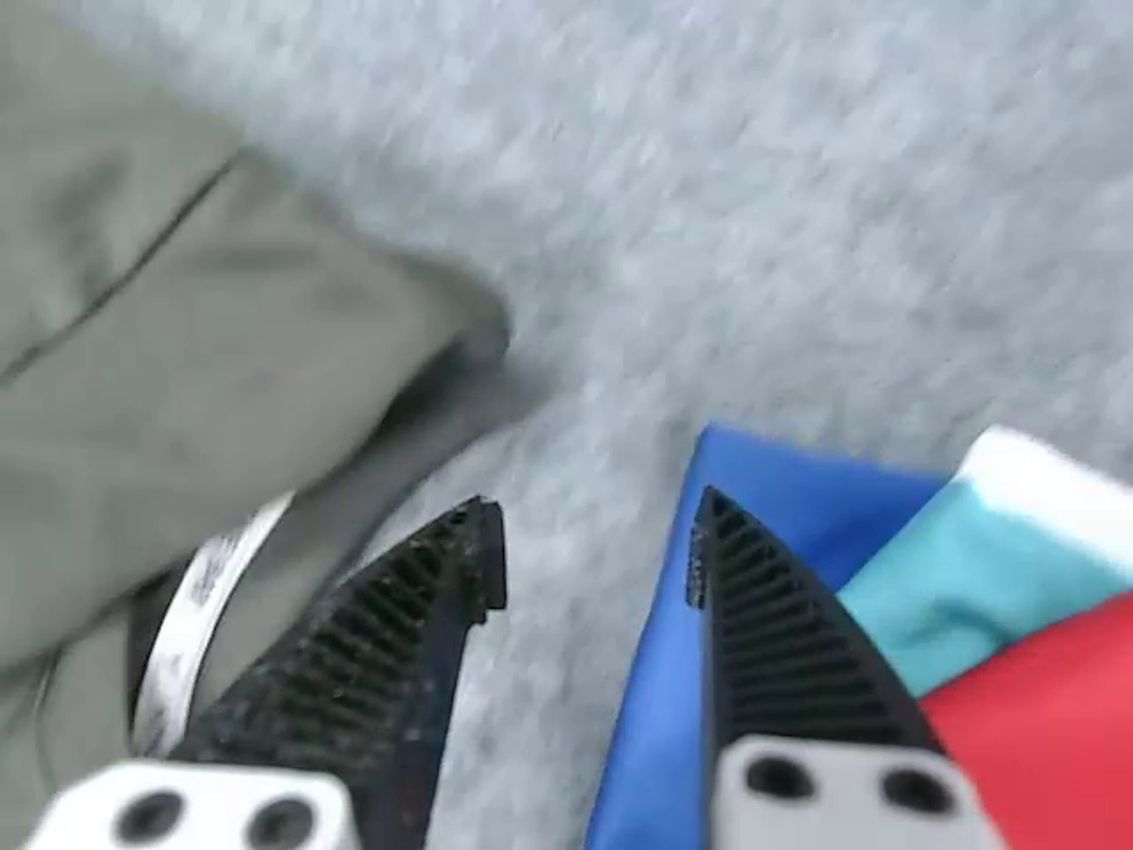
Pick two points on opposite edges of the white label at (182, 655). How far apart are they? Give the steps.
Actual span ~ 5.1 cm
Edges: (140, 746), (243, 526)
Apparent span = sqrt((243 - 140)**2 + (746 - 526)**2) = 243 px
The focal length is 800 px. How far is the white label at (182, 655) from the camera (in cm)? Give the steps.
Distance = focal length * actual span / apparent span = 800 * 5.1 / 243 = 16.8 cm
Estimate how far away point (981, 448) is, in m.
0.172
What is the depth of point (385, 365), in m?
0.166
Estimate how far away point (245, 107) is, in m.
0.163
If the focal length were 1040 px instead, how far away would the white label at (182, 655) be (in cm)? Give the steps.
Distance = focal length * actual span / apparent span = 1040 * 5.1 / 243 = 21.8 cm
